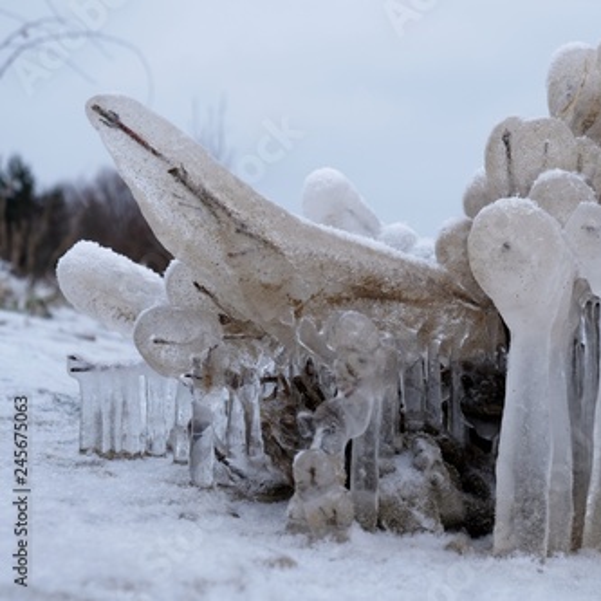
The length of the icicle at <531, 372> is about 0.37 m.
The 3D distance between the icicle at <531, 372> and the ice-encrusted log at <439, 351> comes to 0.23 m.
